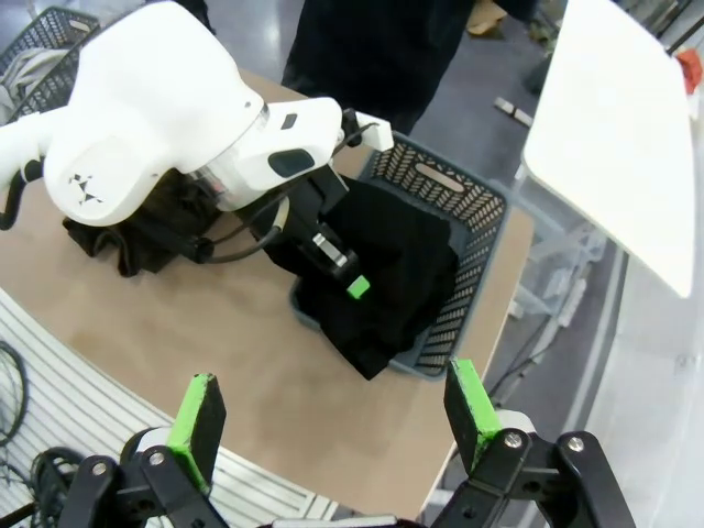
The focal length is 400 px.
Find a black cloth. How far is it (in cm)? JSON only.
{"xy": [399, 241], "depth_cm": 50.9}
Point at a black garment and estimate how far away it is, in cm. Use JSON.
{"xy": [377, 55], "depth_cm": 69.2}
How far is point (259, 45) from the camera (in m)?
1.79
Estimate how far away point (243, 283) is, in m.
0.60
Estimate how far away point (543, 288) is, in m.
1.68
